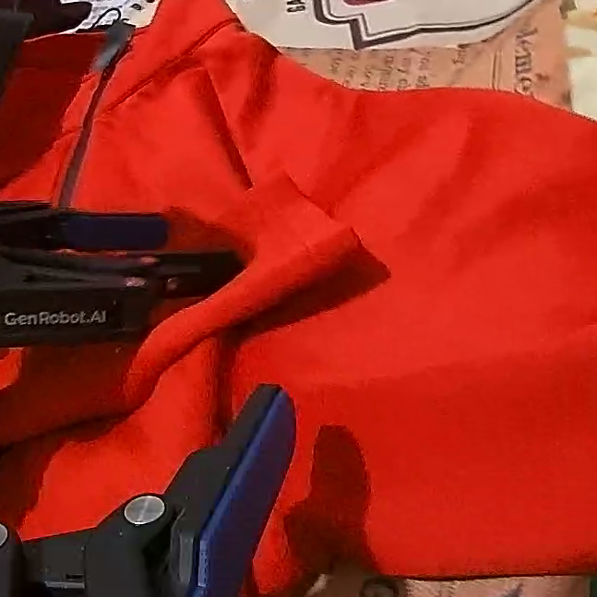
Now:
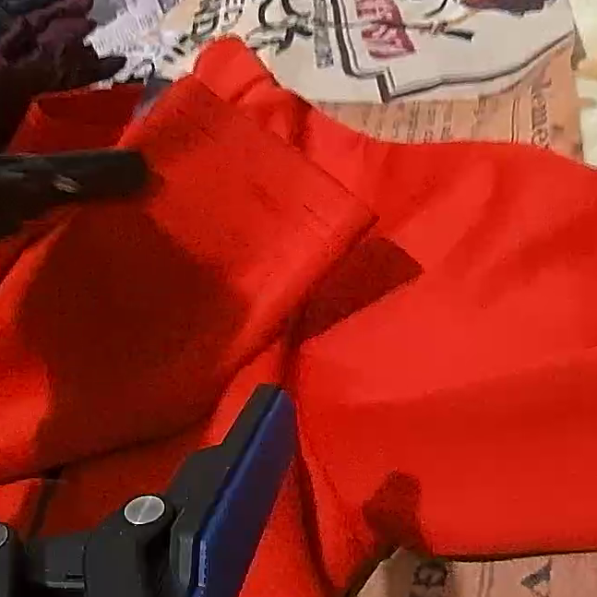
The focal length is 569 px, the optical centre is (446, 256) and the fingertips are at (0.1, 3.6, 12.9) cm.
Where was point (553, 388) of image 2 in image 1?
[531, 374]
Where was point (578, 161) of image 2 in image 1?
[566, 111]
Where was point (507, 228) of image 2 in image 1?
[485, 184]
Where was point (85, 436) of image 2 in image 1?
[23, 419]
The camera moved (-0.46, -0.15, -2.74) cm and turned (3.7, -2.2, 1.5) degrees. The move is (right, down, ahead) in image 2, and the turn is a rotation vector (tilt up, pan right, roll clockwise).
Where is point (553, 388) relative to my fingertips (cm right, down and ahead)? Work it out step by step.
Same point in image 1: (531, 374)
Lens distortion: small
Corrected for the turn = (531, 374) rotated by (-3.7, 2.2, -1.5) degrees = (559, 411)
Disparity in y = 411 - 388 = 23 px
Pixels from centre = 411 - 256 = 155 px
Depth = (focal length × move down - pixels from centre × move ahead) / disparity = (569 × (-0.15) - 155 × (-2.74)) / 23 = (-85.35 - (-424.7)) / 23 = 339.35 / 23 = 14.8 cm
Right of the camera ≈ 2.9 cm
Down from the camera ≈ 3.6 cm
Offset = (right, down, depth) - fingertips = (2.9, 3.6, 14.8) - (0.1, 3.6, 12.9) = (2.8, 0.0, 1.9) cm
If I closed now, would that point be between the fingertips? no
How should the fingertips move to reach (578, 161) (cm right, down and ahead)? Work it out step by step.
Same point in image 1: (566, 111)
Lens distortion: too large to triangulate
Depth by eye ≈ 21.7 cm
Right of the camera ≈ 5.2 cm
Down from the camera ≈ -3.7 cm
Offset = (right, down, depth) - fingertips = (5.2, -3.7, 21.7) - (0.1, 3.6, 12.9) = (5.1, -7.3, 8.8) cm
If I closed now, would that point be between the fingertips? no
